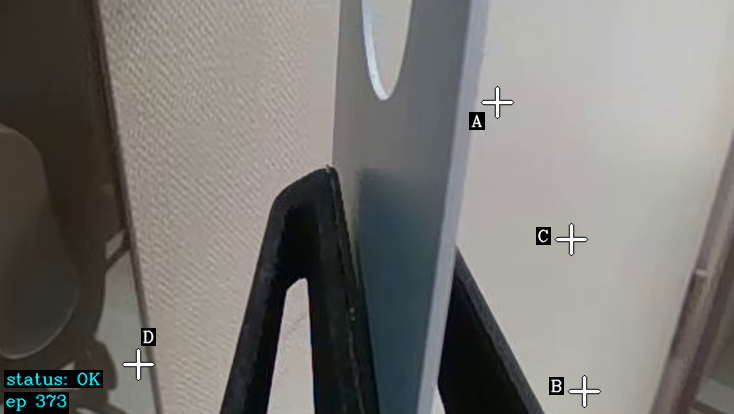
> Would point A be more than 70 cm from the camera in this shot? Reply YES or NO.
NO
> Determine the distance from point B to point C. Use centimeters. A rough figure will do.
23
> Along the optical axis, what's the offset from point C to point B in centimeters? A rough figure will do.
18
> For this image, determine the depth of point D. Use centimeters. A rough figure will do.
23
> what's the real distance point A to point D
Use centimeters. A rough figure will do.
22
